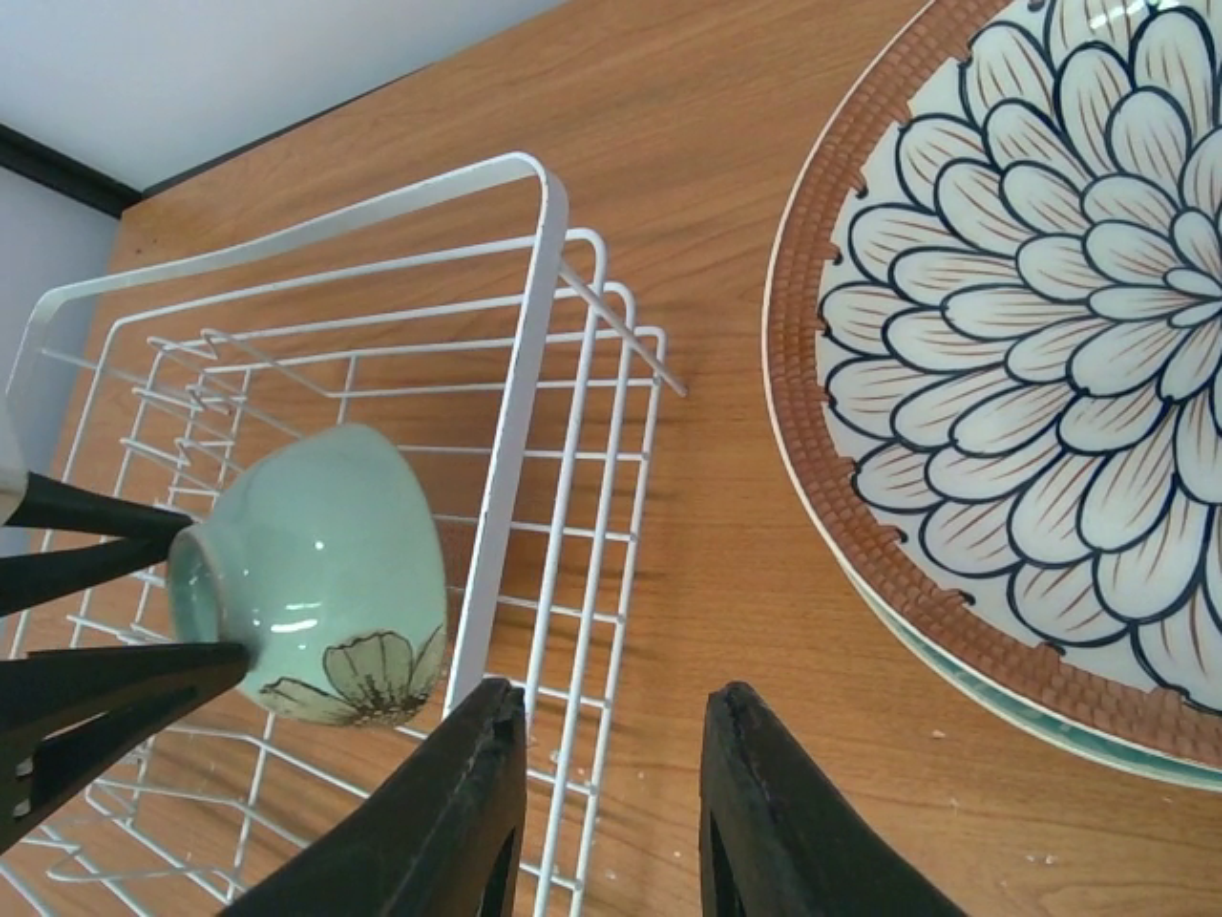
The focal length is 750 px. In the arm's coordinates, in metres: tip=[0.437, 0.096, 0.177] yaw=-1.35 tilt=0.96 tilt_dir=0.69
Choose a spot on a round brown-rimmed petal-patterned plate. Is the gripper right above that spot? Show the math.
Round brown-rimmed petal-patterned plate: at (1070, 325)
Where the gripper would land: (923, 711)
Gap right in the image ≈ 0.058 m
Gap up in the image ≈ 0.091 m
Image right, in the arm's axes = (cos(yaw), sin(yaw)) = (cos(-1.35), sin(-1.35)) = (0.219, -0.976)
Image up, in the arm's axes = (-sin(yaw), cos(yaw)) = (0.976, 0.219)
Move = gap right × image right + gap up × image up = 0.058 × (0.219, -0.976) + 0.091 × (0.976, 0.219) = (0.102, -0.037) m
Goal = tip + move = (0.437, 0.096) + (0.102, -0.037) = (0.539, 0.059) m
Distance to move = √(0.102² + (-0.037)²) = 0.109 m
Lined up (within 0.02 m)? 0.109 ≥ 0.02, so no
